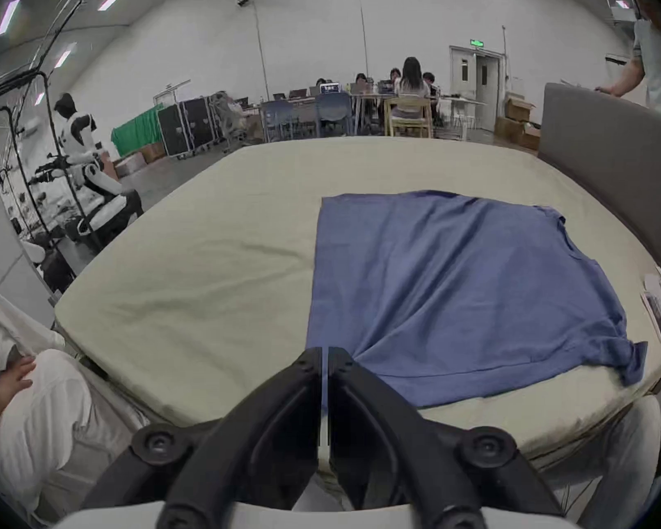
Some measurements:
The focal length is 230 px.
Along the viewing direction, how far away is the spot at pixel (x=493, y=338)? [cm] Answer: It's about 25.4cm away.
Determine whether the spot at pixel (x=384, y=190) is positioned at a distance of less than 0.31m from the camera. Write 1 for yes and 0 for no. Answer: 0
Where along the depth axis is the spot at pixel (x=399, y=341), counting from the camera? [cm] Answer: Looks like 27.2cm.
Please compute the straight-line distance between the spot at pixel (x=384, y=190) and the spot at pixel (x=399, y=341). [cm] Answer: Around 46.9cm, point to point.
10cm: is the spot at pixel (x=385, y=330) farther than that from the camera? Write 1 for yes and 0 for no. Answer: 1
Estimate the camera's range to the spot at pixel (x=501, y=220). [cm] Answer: Estimated at 44.8cm.
